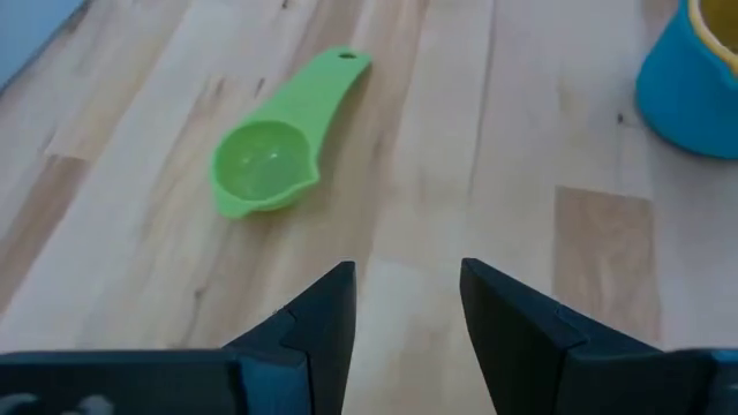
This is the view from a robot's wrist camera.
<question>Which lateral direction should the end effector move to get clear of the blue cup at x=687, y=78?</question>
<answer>left</answer>
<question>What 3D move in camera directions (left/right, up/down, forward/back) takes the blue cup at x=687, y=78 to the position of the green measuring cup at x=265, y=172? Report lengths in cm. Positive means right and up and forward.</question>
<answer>-20.3, -4.0, 3.1</answer>
